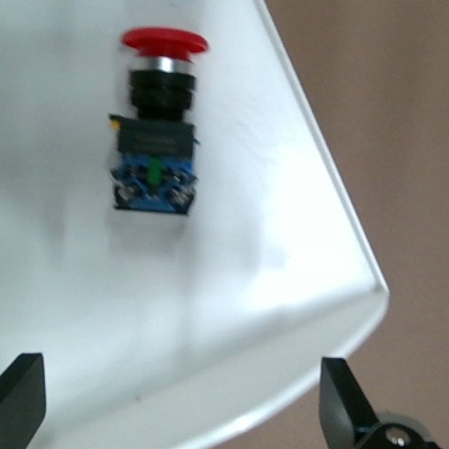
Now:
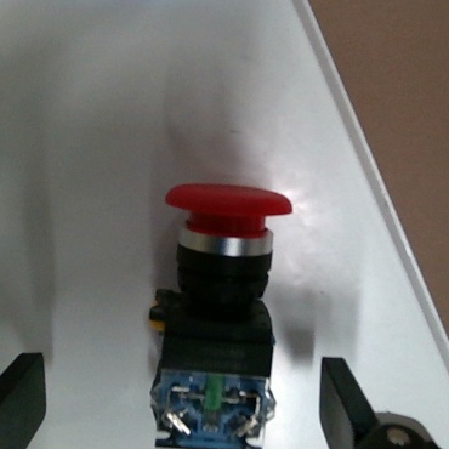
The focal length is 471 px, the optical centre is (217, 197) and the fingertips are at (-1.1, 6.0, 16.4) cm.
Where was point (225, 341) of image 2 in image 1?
[161, 132]
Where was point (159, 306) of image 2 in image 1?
[117, 114]
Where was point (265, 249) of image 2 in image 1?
[189, 71]
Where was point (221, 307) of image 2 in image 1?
[158, 110]
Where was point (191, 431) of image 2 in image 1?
[139, 198]
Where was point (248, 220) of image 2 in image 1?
[177, 48]
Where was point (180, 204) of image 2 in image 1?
[130, 40]
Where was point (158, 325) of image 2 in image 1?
[115, 125]
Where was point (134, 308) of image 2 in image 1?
[100, 121]
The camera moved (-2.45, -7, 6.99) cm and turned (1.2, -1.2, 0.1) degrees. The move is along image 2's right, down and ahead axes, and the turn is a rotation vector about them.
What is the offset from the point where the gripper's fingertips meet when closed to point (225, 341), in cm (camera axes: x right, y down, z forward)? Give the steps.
Match in image 1: (161, 132)
Lens distortion: small
With the camera's turn undone = (161, 132) rotated by (-1.2, 1.2, -0.1) degrees = (171, 142)
Shift in y = 142 - 341 = -199 px
Pixels from centre = 142 - 197 = -55 px
Depth = (focal length × move down - pixels from centre × move ahead) / shift = (471 × (-7) - (-55) × 6.99) / (-199) = (-3297 - (-384.45)) / (-199) = -2912.55 / (-199) = 14.6 cm
Right of the camera = (x - centre x) × depth / focal length = (225 - 217) × 14.6 / 471 = 0.2 cm
Down from the camera = (y - centre y) × depth / focal length = (341 - 197) × 14.6 / 471 = 4.5 cm
From the fingertips = (right, down, depth) - fingertips = (0.2, 4.5, 14.6) - (-1.1, 6.0, 16.4) = (1.3, -1.5, -1.8) cm
Would the fingertips close on that exact spot? maybe
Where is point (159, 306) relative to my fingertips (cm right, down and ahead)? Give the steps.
Match in image 1: (117, 114)
Lens distortion: small
With the camera's turn undone = (117, 114) rotated by (-1.2, 1.2, -0.1) degrees = (127, 125)
Shift in y = 125 - 306 = -181 px
Pixels from centre = 125 - 197 = -72 px
Depth = (focal length × move down - pixels from centre × move ahead) / shift = (471 × (-7) - (-72) × 6.99) / (-181) = (-3297 - (-503.28)) / (-181) = -2793.72 / (-181) = 15.4 cm
Right of the camera = (x - centre x) × depth / focal length = (159 - 217) × 15.4 / 471 = -1.9 cm
Down from the camera = (y - centre y) × depth / focal length = (306 - 197) × 15.4 / 471 = 3.6 cm
From the fingertips = (right, down, depth) - fingertips = (-1.9, 3.6, 15.4) - (-1.1, 6.0, 16.4) = (-0.8, -2.4, -1.0) cm
Would the fingertips close on that exact spot? no
